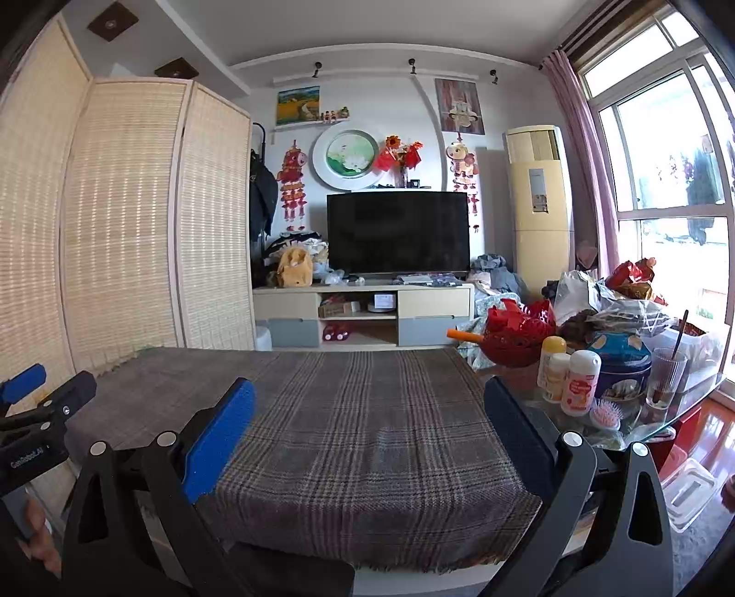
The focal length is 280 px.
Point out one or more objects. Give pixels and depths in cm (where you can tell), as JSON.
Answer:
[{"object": "crowded glass table", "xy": [662, 427]}, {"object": "plaid cloth", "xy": [349, 413], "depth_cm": 44.1}]

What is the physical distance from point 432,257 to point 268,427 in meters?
1.850

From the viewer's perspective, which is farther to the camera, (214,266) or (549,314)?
(214,266)

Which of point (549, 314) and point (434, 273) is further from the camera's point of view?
point (434, 273)

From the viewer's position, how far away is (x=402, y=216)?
2.029 meters

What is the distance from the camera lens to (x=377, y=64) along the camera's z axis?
5.915 ft

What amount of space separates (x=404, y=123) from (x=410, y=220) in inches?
34.75

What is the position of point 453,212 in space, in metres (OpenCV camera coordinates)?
(0.657, -0.685, 2.009)

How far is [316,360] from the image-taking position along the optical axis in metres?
0.690

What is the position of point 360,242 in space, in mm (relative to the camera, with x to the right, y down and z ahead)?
(-47, -444, 2059)

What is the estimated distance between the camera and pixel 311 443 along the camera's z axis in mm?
358

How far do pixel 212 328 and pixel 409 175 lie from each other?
1815 mm

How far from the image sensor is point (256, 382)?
0.554 meters

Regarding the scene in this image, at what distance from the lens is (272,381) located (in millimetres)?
568

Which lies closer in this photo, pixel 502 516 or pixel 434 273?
pixel 502 516

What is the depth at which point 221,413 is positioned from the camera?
87 millimetres

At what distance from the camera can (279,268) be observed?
180.8cm

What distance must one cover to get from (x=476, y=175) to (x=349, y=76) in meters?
1.444
